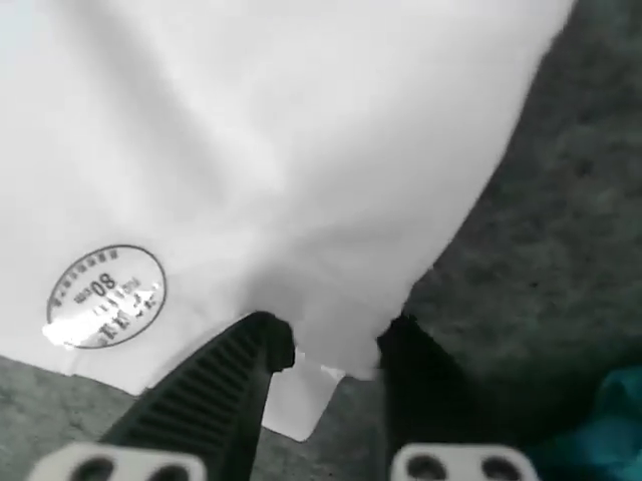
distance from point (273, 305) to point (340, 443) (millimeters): 68
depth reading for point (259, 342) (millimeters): 110
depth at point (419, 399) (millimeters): 91
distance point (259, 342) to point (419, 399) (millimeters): 41
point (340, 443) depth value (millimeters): 157
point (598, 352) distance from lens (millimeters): 109
